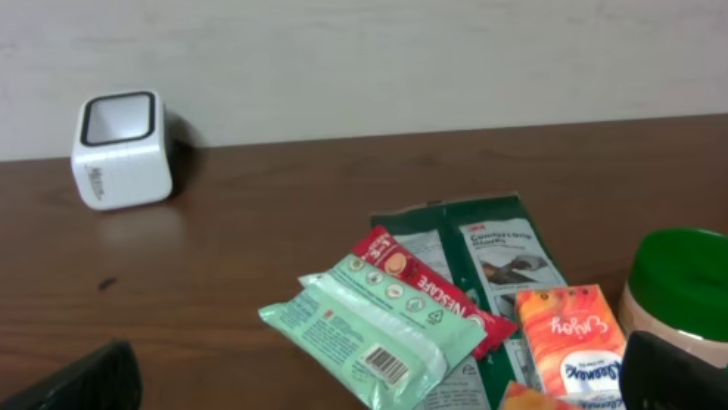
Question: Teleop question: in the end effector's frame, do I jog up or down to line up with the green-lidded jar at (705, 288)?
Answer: down

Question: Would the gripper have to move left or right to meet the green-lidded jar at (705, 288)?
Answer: right

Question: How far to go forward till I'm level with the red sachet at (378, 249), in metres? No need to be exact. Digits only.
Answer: 0.26

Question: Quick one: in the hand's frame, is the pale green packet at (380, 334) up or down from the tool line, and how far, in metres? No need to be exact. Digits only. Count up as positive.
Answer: -0.12

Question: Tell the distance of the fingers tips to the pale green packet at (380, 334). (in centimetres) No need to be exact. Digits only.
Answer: 20

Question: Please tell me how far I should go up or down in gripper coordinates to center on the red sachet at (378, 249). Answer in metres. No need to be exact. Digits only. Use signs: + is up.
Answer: -0.12

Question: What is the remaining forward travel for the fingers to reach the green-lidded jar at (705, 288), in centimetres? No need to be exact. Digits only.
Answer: 13

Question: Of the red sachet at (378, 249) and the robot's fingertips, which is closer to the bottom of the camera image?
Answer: the robot's fingertips

